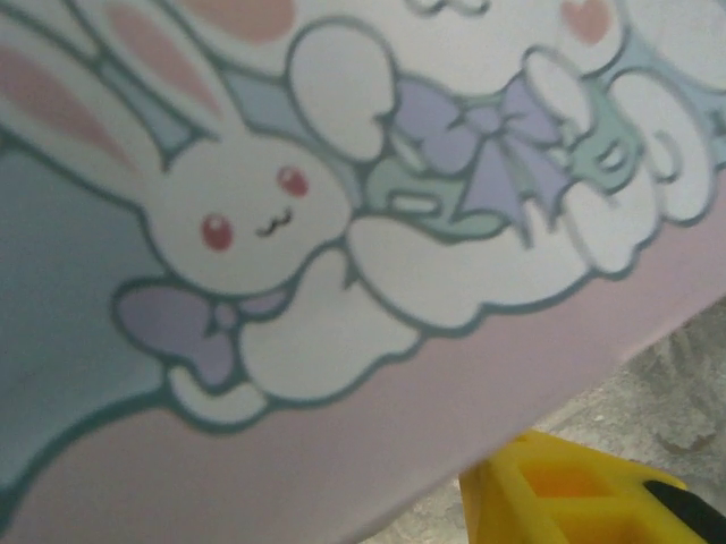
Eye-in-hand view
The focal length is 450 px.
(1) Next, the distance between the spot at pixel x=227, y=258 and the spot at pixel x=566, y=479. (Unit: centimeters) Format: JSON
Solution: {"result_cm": 6.2}
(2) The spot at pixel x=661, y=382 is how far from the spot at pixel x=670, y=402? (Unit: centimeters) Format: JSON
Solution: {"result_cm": 0.9}
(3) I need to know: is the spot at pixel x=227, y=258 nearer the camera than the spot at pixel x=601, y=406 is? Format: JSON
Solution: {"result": true}
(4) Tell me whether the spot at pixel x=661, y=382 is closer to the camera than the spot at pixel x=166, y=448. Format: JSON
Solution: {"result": false}
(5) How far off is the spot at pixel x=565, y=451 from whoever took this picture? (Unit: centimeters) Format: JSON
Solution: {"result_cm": 7.2}
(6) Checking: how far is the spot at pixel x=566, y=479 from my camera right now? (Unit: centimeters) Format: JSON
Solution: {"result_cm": 7.0}
